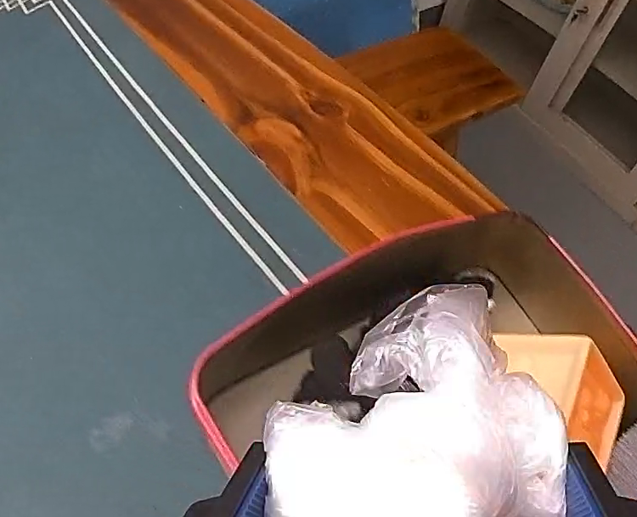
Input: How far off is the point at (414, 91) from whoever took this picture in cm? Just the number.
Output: 80.7
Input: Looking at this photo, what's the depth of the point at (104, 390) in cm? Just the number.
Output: 23.5
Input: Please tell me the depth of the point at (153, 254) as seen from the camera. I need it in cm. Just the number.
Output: 27.3
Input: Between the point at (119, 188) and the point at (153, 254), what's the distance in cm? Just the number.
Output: 5.3
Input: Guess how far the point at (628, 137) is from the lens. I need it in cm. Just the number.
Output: 128.9
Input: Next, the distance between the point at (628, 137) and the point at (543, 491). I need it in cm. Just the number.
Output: 151.2
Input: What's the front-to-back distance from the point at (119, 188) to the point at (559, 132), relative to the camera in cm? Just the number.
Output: 103.0
